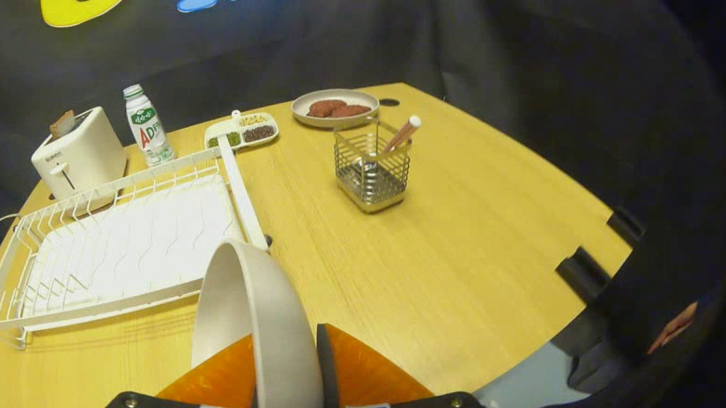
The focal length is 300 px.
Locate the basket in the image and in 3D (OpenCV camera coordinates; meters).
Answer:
(373, 176), at (0.014, -0.040, 0.387)

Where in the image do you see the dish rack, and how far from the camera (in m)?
(115, 246), 0.325 m

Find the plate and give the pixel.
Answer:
(265, 327)

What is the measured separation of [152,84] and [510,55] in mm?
1078

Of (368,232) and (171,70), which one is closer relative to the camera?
(368,232)

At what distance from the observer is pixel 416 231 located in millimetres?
368

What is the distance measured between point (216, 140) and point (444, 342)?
1.923ft

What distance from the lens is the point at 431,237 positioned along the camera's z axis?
1.176 feet

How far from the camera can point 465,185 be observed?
438 mm

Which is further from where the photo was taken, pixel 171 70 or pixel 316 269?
pixel 171 70

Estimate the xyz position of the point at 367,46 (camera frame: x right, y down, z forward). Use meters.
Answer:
(0.044, -0.614, 0.914)

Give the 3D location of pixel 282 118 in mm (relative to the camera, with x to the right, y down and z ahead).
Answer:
(-188, -241, 692)

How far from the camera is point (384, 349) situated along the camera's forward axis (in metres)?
0.244

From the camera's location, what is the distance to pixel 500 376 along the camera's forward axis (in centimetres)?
21.3

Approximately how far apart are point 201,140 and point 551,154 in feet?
3.268

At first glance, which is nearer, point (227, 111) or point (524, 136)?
point (227, 111)

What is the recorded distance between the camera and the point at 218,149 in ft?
1.313

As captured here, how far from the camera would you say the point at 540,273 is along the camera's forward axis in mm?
311

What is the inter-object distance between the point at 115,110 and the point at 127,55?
19.0 centimetres

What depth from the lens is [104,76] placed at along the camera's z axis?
20.51 inches
